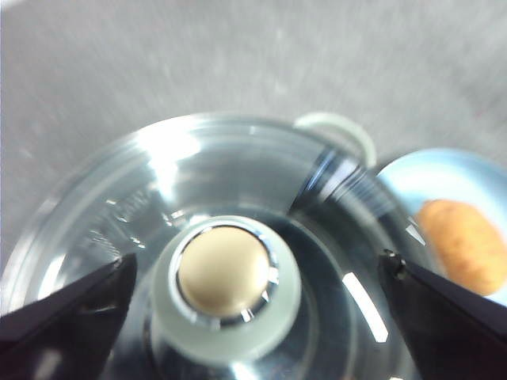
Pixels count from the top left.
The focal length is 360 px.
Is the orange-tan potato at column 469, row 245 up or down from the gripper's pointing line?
down
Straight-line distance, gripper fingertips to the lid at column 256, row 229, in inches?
1.4 in
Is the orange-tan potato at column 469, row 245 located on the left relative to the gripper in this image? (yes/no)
no
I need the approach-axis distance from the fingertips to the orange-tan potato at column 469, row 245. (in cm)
15.6 cm
